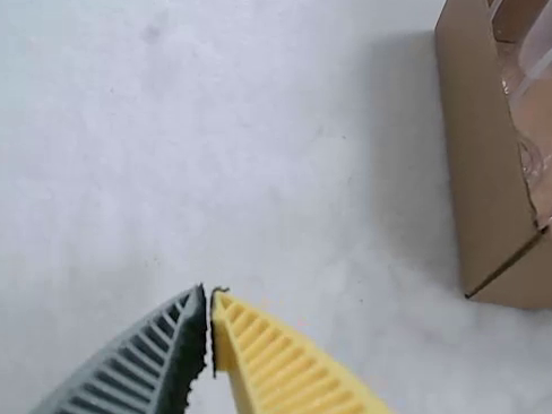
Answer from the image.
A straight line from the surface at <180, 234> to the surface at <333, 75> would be eleven centimetres long.
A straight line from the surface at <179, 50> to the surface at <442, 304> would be seventeen centimetres long.
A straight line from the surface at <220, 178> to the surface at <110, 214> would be five centimetres long.
